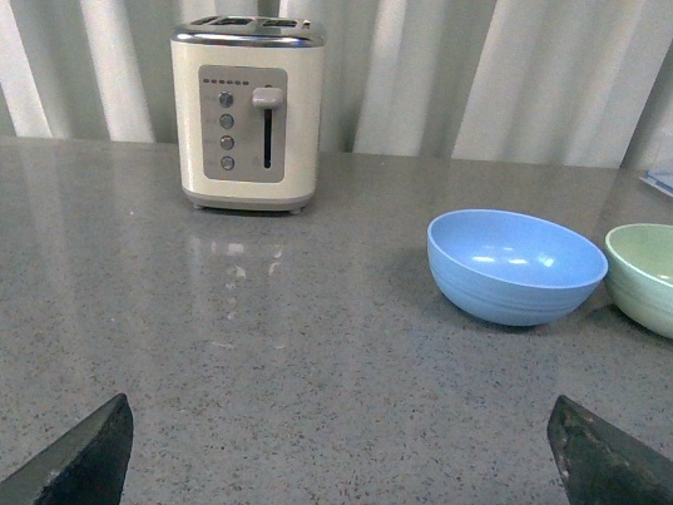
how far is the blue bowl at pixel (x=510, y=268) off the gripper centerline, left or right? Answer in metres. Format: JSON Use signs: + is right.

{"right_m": 0.19}

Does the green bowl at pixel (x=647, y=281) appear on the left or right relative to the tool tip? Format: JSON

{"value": "right"}

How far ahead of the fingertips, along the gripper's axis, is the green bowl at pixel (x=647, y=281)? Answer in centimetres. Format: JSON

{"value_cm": 24}

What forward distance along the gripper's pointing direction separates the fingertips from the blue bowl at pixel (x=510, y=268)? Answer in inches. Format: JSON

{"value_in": 13}

